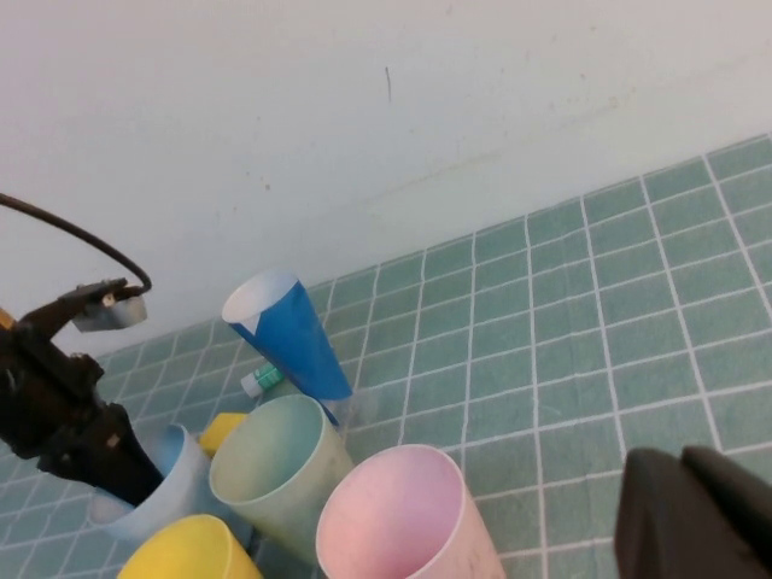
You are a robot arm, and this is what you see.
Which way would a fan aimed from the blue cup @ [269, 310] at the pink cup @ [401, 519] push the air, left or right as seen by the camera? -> right
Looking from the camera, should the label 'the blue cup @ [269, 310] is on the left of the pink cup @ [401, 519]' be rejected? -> no
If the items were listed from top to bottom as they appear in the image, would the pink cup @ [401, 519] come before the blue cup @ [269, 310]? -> no
